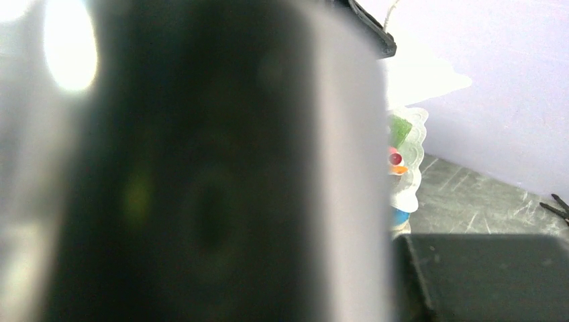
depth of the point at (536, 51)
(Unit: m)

About 0.417 meters.

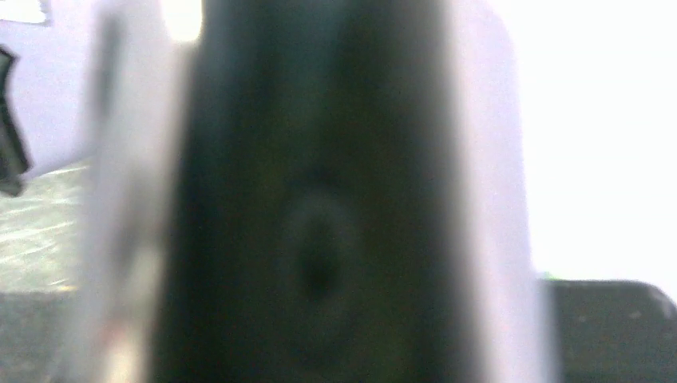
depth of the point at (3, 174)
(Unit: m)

About 0.304 meters.

